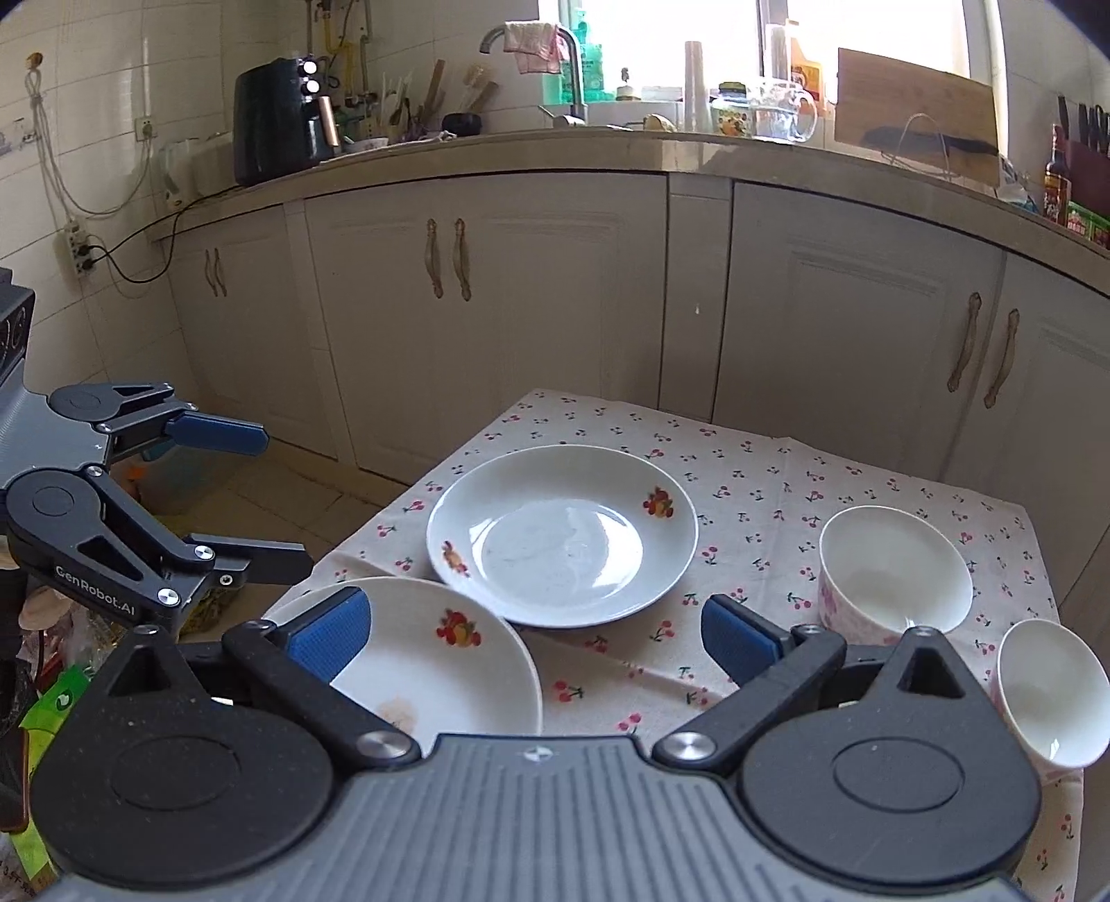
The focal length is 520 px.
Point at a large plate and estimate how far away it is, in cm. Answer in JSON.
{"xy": [553, 533], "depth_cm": 37.9}
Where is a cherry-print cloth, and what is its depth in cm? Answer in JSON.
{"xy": [642, 674], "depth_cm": 27.3}
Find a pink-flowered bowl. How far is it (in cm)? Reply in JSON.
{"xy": [892, 574], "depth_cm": 29.1}
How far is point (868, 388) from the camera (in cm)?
60.4
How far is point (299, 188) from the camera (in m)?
0.834
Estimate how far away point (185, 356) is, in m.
1.451
